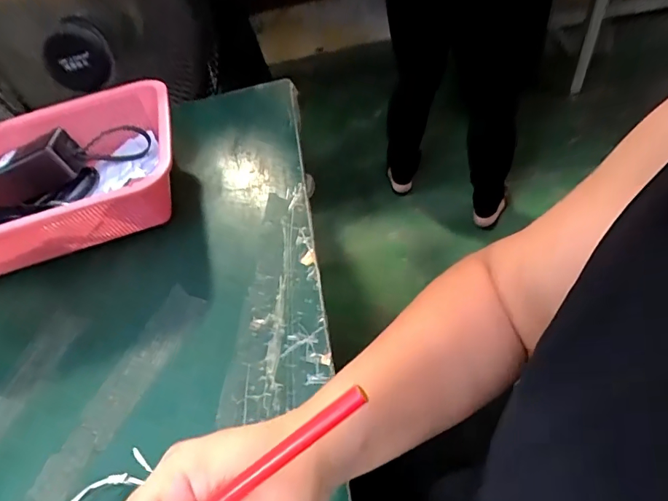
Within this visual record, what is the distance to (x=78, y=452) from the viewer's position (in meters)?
0.363

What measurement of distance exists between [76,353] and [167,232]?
0.157 metres

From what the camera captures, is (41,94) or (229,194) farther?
(41,94)

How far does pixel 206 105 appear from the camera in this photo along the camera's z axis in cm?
68.5

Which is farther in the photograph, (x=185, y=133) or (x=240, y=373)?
(x=185, y=133)

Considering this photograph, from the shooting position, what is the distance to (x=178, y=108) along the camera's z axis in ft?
2.247

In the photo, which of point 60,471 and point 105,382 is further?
point 105,382

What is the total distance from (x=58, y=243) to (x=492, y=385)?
445mm

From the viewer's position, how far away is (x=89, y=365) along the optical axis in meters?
0.411

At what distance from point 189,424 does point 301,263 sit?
175 millimetres

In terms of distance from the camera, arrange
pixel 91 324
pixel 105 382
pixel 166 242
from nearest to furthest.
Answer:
pixel 105 382 < pixel 91 324 < pixel 166 242

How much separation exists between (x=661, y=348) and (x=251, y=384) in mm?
281

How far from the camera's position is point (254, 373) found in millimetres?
383

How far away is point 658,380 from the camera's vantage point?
0.606 feet

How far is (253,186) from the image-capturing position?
1.752 ft

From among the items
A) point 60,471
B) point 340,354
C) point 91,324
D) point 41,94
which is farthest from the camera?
point 340,354

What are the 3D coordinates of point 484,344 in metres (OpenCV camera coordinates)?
(0.100, 0.063, 0.316)

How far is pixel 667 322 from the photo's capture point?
0.190 m

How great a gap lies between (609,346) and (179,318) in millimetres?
351

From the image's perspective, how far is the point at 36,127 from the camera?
1.872 ft

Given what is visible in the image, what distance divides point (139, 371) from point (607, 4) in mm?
2525

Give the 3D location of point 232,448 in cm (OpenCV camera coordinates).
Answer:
(-4.9, 9.6, 22.2)

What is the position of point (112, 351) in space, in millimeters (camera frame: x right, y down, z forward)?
(-205, 93, 419)
